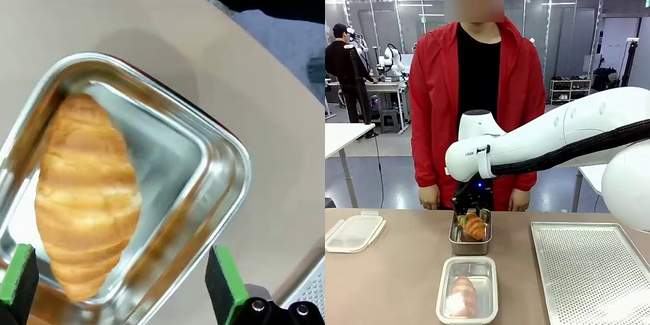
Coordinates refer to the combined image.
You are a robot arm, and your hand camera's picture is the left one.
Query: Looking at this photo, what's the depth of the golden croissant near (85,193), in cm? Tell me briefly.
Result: The depth of the golden croissant near (85,193) is 17.1 centimetres.
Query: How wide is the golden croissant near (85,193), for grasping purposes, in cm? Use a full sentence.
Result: To fit around the golden croissant near (85,193), the fingers should spread 6.5 centimetres.
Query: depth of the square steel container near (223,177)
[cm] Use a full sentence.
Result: Relative to the camera, the square steel container near (223,177) sits at a depth of 18.3 centimetres.
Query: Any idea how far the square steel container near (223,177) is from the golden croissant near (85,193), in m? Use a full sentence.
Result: Measured point to point, the square steel container near (223,177) and the golden croissant near (85,193) are 0.084 metres apart.
